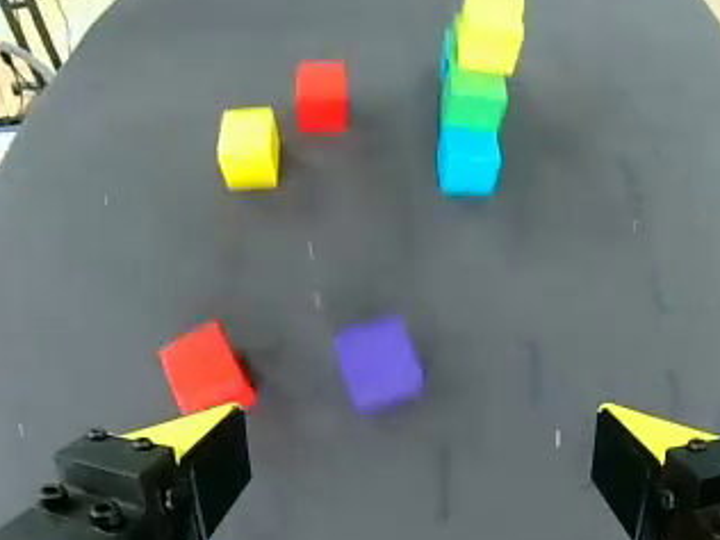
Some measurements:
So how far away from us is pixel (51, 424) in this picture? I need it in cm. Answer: Looks like 21.0 centimeters.
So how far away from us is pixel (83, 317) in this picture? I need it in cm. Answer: Looks like 23.9 centimeters.
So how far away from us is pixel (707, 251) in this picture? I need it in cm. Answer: Looks like 25.3 centimeters.
